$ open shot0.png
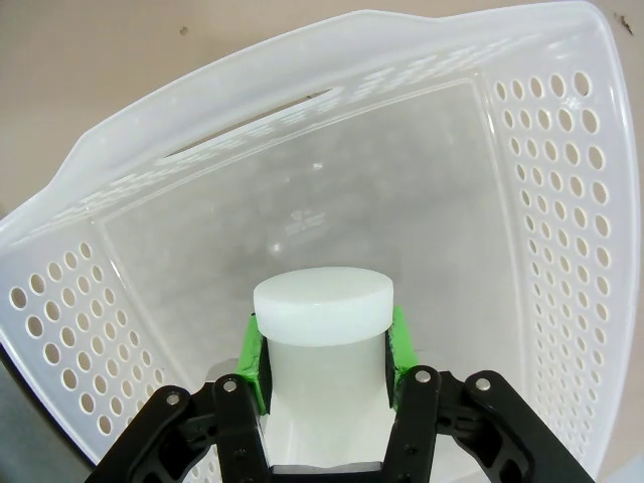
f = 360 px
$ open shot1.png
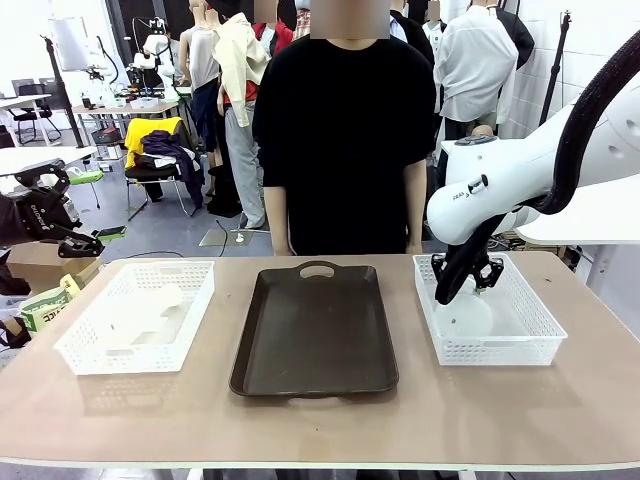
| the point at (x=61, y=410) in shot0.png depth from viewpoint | 9.9cm |
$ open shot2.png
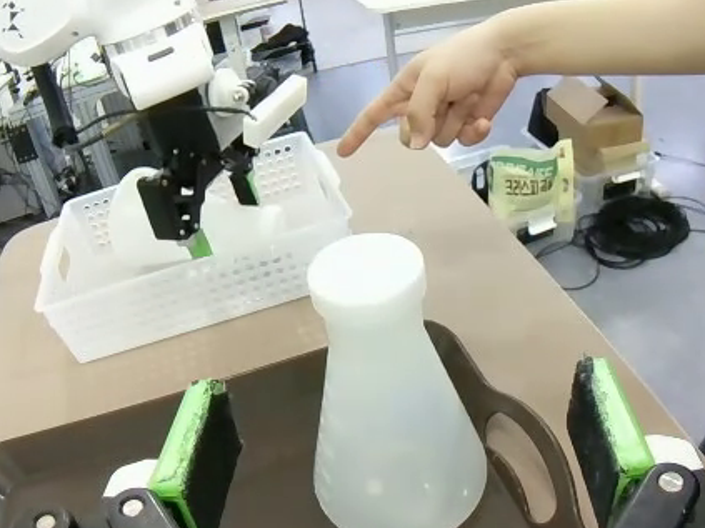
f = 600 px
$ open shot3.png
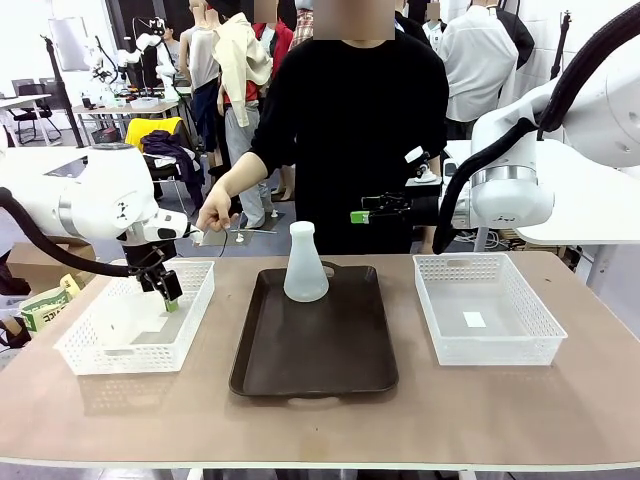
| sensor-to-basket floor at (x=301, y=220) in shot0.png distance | 15.7cm |
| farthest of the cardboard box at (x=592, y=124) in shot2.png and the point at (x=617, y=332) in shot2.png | the cardboard box at (x=592, y=124) in shot2.png |
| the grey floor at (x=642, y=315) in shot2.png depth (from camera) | 161.5cm |
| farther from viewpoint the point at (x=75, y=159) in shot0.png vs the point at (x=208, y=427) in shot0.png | the point at (x=208, y=427) in shot0.png |
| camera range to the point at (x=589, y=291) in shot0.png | 11.7cm |
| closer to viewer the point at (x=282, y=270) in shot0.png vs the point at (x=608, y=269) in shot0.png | the point at (x=608, y=269) in shot0.png |
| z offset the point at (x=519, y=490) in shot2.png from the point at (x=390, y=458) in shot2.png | 5.6cm |
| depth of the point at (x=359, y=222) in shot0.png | 15.9cm |
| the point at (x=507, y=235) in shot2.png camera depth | 56.1cm |
